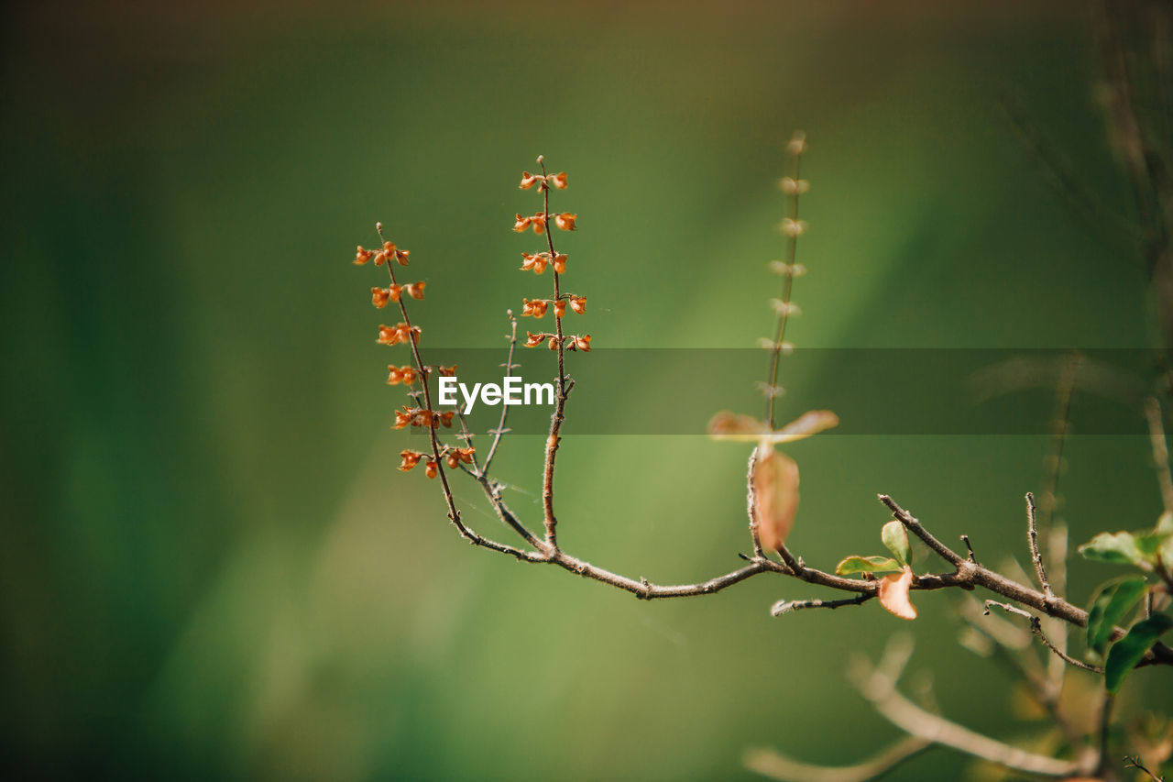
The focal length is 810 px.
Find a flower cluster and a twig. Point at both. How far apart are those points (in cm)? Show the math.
Flower cluster: pixel (552, 260), depth ≈ 21.7 cm
Twig: pixel (562, 388), depth ≈ 21.6 cm
Offset in the image plane ≈ 3.4 cm
Depth offset = 21.7 - 21.6 = 0.1 cm
Straight-line distance = √(offset in the image plane² + depth offset²) = √(3.4² + 0.1²) = 3.4 cm
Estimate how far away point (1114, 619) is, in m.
0.197
